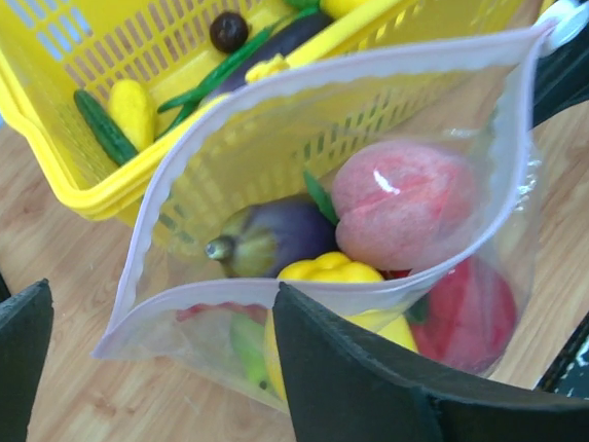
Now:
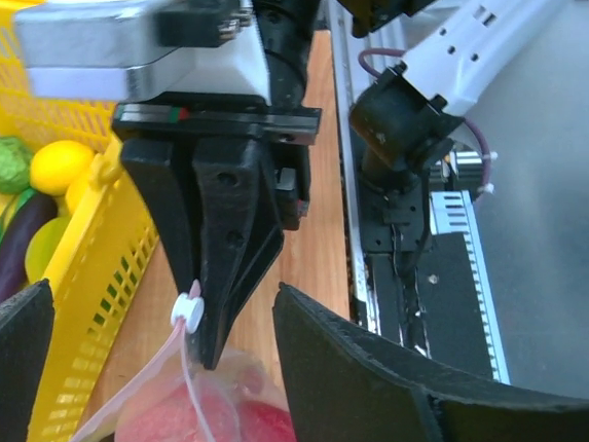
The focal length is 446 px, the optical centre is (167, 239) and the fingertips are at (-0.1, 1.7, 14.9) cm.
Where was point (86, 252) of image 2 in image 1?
[387, 27]
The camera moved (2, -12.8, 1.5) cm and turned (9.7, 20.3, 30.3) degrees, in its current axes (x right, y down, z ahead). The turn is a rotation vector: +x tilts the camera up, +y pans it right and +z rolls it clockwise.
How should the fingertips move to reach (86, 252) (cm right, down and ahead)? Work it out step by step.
In image 1: (387, 27)
Lens distortion: small
Corrected for the turn = (387, 27) rotated by (-9.7, -20.3, -30.3) degrees = (114, 88)
Disparity in y = 88 - 252 = -164 px
Pixels from centre = 88 - 239 = -151 px
Depth = (focal length · move down - pixels from centre · move ahead) / disparity = (446 · (-12.8) - (-151) · 1.5) / (-164) = (-5708.8 - (-226.5)) / (-164) = -5482.3 / (-164) = 33.4 cm
Right of the camera = (x - centre x) · depth / focal length = (86 - 167) · 33.4 / 446 = -6.1 cm
Down from the camera = (y - centre y) · depth / focal length = (252 - 239) · 33.4 / 446 = 1.0 cm
Offset = (right, down, depth) - fingertips = (-6.1, 1.0, 33.4) - (-0.1, 1.7, 14.9) = (-6.0, -0.7, 18.5) cm
Between the fingers? no
